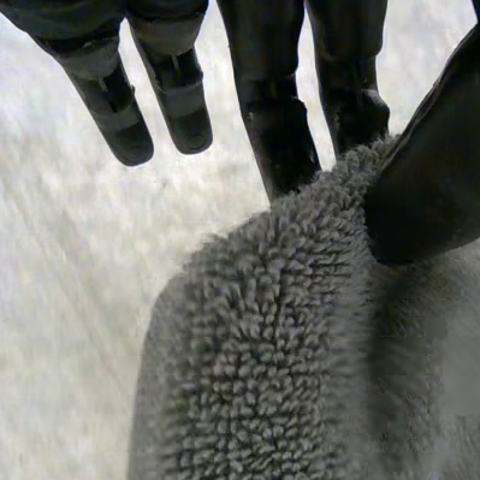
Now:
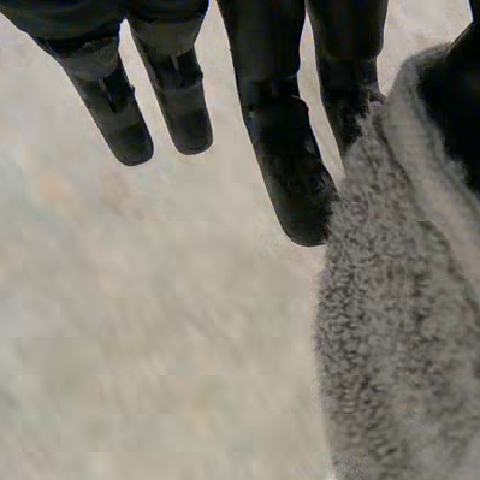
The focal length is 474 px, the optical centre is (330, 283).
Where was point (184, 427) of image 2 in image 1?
out of view
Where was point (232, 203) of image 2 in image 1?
[2, 455]
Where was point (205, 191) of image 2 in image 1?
out of view
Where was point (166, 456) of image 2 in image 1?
out of view
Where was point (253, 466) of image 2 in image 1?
out of view
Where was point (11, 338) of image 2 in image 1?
out of view
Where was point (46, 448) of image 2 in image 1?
out of view
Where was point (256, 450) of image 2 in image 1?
out of view
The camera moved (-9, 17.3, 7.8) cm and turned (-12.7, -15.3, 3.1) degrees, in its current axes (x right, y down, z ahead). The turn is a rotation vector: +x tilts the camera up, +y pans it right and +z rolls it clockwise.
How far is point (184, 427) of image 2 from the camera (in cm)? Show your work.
Match in image 1: out of view, so can't triangulate
Estimated depth ~ 51.4 cm
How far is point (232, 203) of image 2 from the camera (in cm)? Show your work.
Match in image 1: (2, 455)
Lens distortion: too large to triangulate
Estimated depth ~ 55.6 cm
